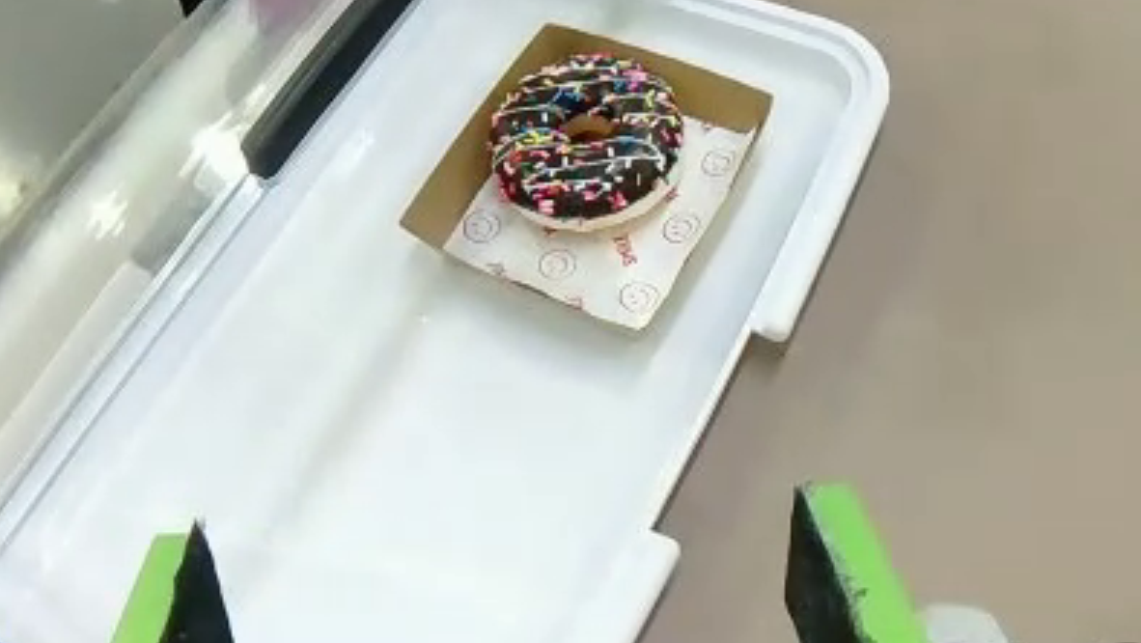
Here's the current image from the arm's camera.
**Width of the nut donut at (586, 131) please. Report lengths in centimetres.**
I'd say 9.0 centimetres.

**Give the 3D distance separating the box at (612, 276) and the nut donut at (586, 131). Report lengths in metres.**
It's about 0.070 metres.

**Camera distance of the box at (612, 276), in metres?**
0.470 metres from the camera.

